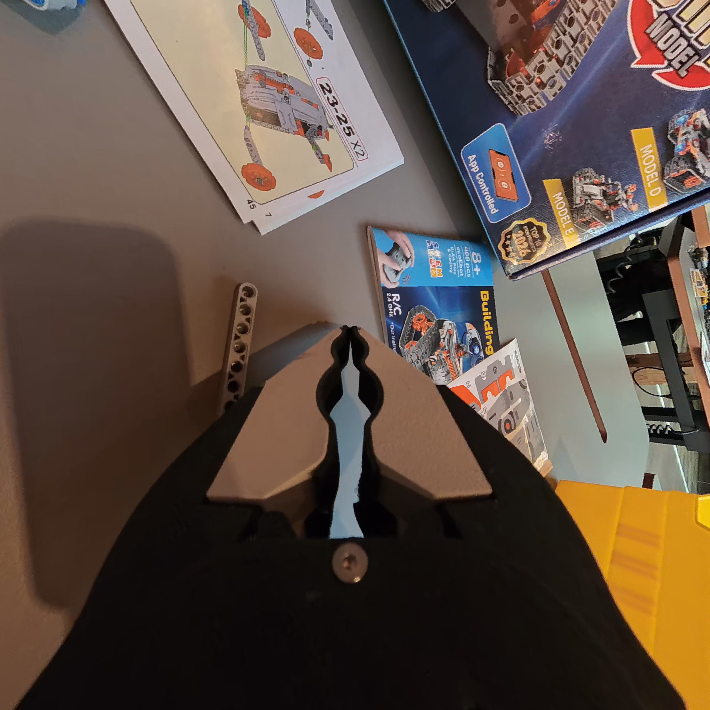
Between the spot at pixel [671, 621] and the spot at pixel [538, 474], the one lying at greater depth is the spot at pixel [671, 621].
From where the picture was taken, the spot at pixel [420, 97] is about 8.6 in away.
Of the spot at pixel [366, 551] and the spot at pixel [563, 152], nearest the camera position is the spot at pixel [366, 551].
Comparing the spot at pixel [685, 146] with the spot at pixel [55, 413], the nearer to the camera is the spot at pixel [55, 413].
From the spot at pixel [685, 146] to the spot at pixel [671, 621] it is 10.7 in.
